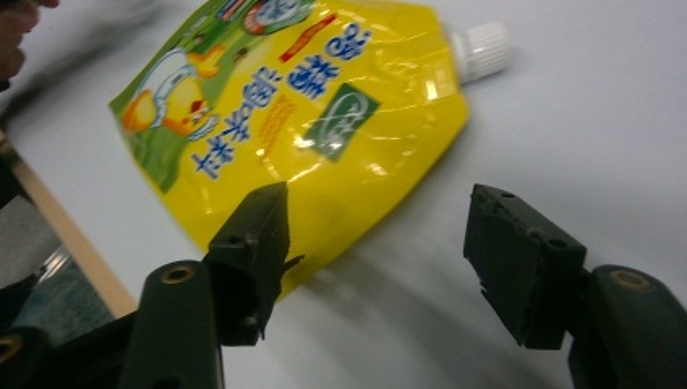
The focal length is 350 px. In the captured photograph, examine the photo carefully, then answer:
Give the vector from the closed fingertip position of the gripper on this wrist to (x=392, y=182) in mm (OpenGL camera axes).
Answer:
(11, 11, -27)

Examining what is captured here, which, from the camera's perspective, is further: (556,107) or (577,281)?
(556,107)

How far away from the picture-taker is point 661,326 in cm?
5.3

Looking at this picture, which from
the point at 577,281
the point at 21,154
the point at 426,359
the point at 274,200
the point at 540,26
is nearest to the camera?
the point at 577,281

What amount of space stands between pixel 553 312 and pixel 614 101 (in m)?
0.105

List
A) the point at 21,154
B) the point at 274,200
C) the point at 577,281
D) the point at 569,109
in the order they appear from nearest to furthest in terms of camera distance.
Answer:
the point at 577,281 < the point at 274,200 < the point at 569,109 < the point at 21,154

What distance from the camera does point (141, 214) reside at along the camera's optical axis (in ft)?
0.638

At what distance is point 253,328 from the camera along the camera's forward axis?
7.6 cm

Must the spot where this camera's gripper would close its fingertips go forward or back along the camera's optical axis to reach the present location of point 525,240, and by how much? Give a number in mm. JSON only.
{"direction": "back", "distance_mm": 39}

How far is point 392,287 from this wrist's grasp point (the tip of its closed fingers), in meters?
0.036

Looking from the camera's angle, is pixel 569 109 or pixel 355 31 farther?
pixel 355 31

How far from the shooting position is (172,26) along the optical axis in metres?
0.280

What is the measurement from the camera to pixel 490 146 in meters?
0.142

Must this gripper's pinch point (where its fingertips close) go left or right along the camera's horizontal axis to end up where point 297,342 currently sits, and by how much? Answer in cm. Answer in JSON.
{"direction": "left", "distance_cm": 2.6}

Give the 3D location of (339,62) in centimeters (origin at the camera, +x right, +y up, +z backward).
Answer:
(-0.2, 5.9, -15.8)

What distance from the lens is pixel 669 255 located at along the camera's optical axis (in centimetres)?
10.7

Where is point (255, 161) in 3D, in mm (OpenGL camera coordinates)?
(-40, 15, -163)

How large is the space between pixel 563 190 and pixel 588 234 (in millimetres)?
17

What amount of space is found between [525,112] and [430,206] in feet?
0.182

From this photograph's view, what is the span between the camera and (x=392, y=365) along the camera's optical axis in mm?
120

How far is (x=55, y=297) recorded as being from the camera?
289mm

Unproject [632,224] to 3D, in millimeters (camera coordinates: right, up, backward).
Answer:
(95, -10, -114)

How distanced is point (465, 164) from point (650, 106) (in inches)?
2.66

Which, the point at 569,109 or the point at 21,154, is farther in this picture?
the point at 21,154

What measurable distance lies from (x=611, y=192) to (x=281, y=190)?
11.2 cm

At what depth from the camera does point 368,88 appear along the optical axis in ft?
0.496
